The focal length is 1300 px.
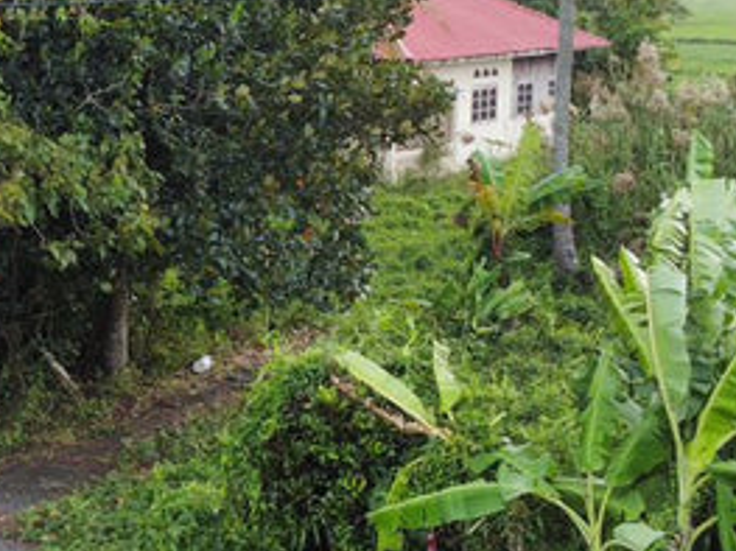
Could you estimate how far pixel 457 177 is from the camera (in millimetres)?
23735

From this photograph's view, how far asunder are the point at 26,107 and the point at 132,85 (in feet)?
2.63

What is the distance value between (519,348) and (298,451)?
5.36 metres

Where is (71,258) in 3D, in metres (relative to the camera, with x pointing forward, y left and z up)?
(8.49, 1.96, 0.10)

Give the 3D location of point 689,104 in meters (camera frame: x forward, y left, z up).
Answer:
(16.38, -3.73, 2.06)

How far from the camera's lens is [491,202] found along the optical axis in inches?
604

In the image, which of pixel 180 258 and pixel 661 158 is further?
pixel 661 158

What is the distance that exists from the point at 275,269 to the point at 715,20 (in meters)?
66.3

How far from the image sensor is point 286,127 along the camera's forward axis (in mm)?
10331

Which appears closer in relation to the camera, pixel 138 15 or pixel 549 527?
pixel 549 527

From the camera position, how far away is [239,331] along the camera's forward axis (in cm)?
1307

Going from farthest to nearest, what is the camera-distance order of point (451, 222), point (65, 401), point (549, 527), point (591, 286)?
point (451, 222)
point (591, 286)
point (65, 401)
point (549, 527)

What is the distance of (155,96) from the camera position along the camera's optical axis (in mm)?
9476

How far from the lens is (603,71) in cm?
2748

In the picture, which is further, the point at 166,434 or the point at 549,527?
the point at 166,434

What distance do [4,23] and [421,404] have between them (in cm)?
400

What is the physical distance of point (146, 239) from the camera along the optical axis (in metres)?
9.03

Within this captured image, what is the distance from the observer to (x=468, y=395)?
7.11 metres

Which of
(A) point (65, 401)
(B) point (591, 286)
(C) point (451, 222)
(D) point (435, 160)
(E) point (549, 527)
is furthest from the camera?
(D) point (435, 160)

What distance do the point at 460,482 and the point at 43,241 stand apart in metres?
3.87

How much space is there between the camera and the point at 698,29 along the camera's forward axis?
61918 millimetres

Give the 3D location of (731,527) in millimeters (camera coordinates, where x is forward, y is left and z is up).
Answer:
(6122, -1518, -1068)

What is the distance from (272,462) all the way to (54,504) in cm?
244
